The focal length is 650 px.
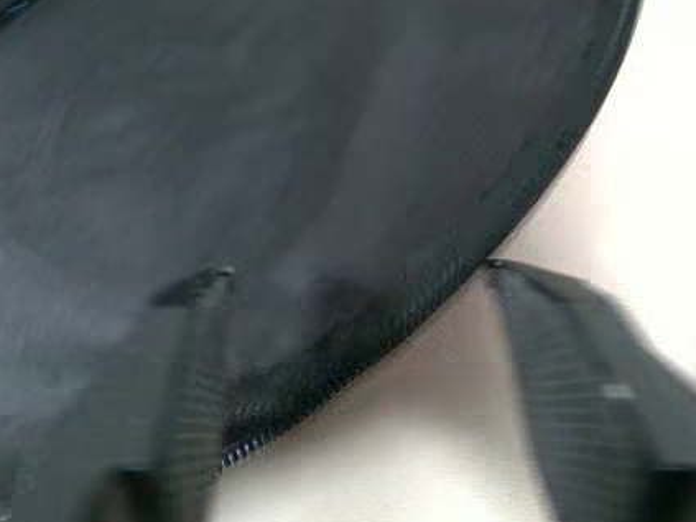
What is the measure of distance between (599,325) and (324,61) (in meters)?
0.099

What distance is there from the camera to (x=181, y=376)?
72 millimetres

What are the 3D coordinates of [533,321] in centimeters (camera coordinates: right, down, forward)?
(2.5, 0.8, 9.2)

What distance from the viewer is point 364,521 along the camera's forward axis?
5.20 inches

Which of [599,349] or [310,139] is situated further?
[310,139]

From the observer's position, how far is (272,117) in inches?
6.05

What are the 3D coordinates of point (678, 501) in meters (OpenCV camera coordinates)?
(0.033, 0.024, 0.068)

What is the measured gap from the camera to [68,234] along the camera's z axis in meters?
0.152

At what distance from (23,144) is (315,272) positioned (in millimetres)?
88

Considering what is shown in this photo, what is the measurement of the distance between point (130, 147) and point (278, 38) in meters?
0.046

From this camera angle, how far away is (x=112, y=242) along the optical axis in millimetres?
150

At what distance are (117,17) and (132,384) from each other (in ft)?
0.437

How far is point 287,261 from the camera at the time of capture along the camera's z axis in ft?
0.454

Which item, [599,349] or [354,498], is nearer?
[599,349]

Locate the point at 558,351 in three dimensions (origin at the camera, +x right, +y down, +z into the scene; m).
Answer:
(0.026, 0.011, 0.083)

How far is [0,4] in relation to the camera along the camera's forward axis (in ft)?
0.556

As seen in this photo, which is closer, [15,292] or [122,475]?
[122,475]

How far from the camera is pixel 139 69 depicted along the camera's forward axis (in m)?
0.164

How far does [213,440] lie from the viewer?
0.268 feet

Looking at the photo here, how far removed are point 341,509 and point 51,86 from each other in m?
0.128
